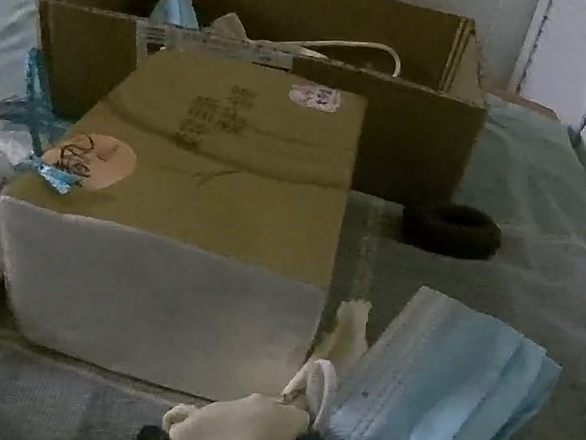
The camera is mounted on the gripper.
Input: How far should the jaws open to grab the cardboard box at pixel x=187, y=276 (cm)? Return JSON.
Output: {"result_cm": 9.1}
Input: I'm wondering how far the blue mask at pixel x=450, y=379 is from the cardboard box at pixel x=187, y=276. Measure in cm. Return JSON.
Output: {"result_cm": 8.5}
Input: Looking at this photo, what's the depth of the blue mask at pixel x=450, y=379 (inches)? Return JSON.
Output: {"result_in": 6.9}
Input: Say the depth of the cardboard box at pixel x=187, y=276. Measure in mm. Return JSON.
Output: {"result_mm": 159}
